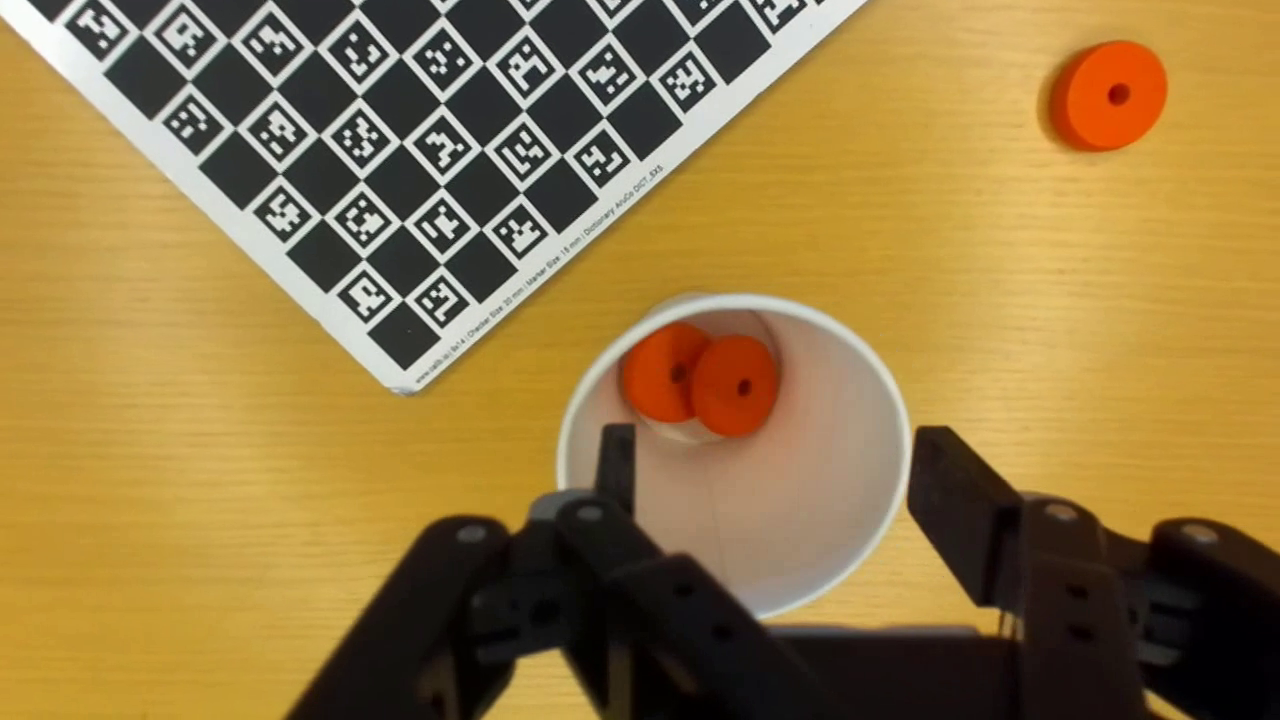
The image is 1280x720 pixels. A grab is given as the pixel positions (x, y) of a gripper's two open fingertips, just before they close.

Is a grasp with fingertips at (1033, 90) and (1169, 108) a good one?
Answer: Yes

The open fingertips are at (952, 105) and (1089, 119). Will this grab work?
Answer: No

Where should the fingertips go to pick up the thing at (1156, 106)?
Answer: [[1101, 13], [1102, 178]]

